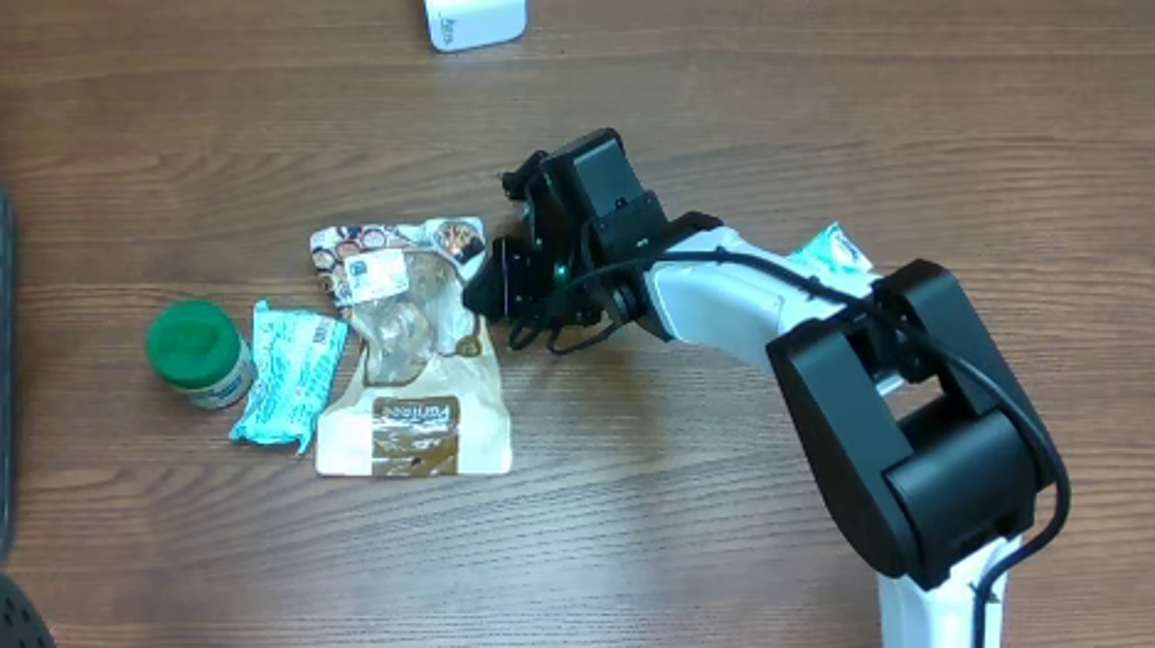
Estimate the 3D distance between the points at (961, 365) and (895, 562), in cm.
9.6
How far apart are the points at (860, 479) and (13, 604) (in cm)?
37.5
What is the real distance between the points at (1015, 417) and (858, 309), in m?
0.086
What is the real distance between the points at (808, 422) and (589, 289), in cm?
30.8
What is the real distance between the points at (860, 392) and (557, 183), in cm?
33.0
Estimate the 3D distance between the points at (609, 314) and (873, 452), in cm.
27.1
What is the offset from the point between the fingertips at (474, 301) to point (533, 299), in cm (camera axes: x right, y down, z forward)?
4.8, -0.2, -9.2
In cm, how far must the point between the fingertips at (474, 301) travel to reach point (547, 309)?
11.1
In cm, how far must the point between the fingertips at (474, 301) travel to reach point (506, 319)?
11.2
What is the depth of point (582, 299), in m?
0.831
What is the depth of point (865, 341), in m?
0.549
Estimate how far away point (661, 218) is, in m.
0.779
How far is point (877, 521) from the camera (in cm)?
51.3
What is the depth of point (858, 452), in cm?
50.8
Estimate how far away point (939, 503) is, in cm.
50.8
